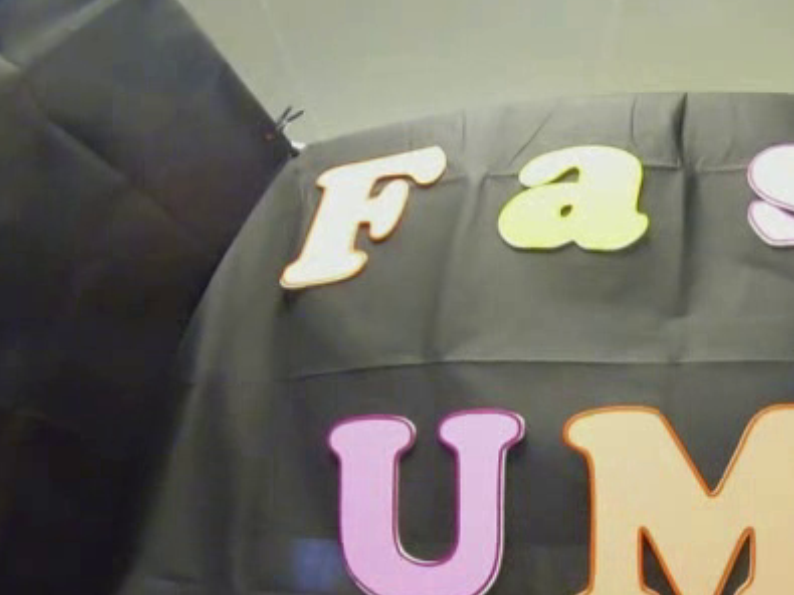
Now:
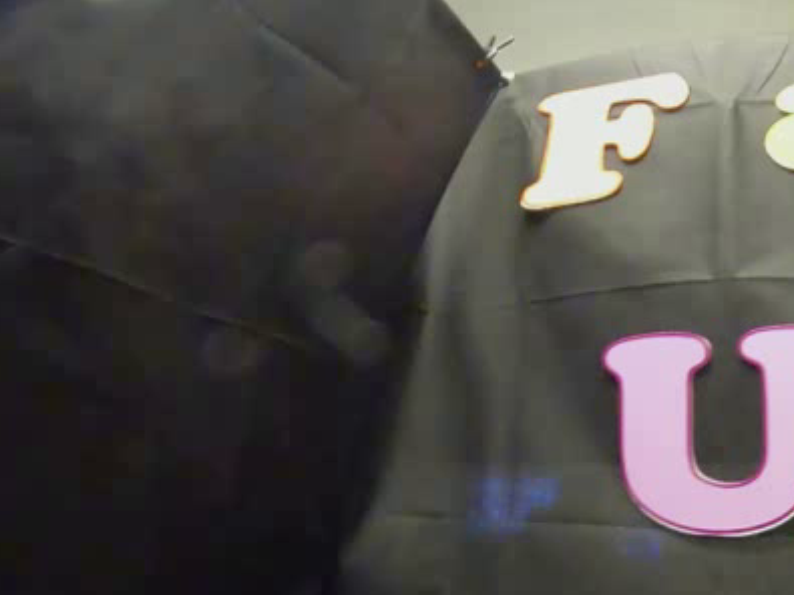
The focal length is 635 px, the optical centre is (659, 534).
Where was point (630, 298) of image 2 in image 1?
[354, 380]
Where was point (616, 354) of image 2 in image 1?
[337, 435]
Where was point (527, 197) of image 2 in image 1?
[286, 276]
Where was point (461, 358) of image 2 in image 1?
[213, 434]
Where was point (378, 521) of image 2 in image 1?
[138, 583]
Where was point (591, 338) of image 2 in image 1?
[321, 418]
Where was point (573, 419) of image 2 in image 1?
[306, 494]
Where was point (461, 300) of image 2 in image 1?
[222, 375]
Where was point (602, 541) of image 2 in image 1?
out of view
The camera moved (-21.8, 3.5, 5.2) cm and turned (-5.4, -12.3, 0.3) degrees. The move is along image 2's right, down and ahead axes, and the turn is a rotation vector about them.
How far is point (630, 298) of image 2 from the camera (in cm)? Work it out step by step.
In image 1: (354, 380)
Lens distortion: too large to triangulate
Depth by eye ~ 80.1 cm
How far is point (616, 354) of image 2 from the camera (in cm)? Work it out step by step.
In image 1: (337, 435)
Lens distortion: too large to triangulate
Depth by eye ~ 80.5 cm
